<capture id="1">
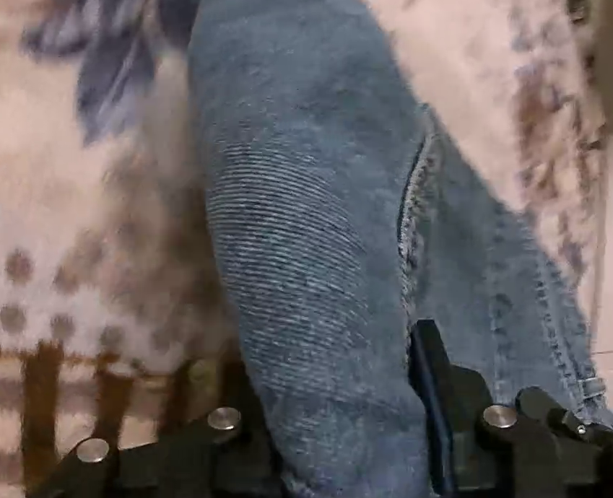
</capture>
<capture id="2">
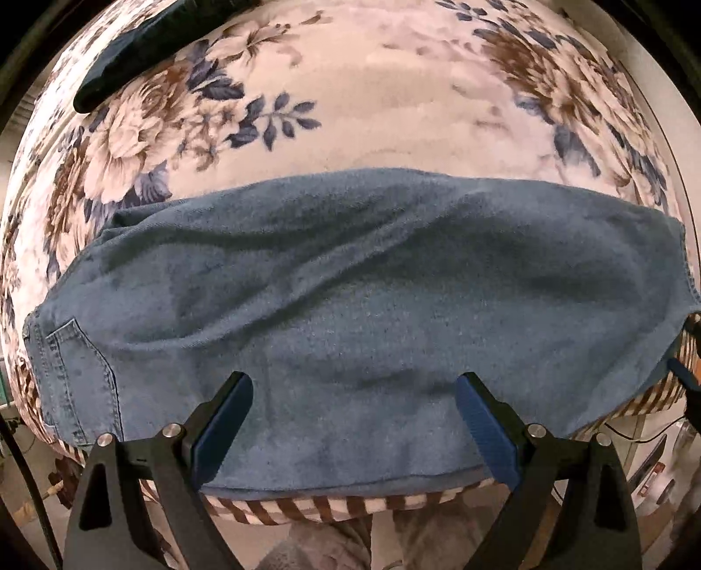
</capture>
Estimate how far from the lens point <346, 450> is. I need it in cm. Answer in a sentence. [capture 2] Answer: The camera is 15.1 cm from point <346, 450>.
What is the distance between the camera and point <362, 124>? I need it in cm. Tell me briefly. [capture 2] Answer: 16.8 cm.
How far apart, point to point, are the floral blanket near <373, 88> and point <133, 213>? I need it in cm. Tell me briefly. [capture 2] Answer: Looks like 22.1 cm.
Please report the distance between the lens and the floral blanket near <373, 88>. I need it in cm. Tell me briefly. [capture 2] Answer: Roughly 16.5 cm.
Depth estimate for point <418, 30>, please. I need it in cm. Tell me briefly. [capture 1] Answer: About 26.4 cm from the camera.
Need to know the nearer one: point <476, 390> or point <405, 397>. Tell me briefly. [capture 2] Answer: Point <476, 390>, by the look of it.
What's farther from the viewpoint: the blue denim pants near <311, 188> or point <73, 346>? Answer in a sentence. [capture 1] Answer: Point <73, 346> is further.
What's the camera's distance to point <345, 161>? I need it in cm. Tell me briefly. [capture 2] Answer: 16.8 cm or so.
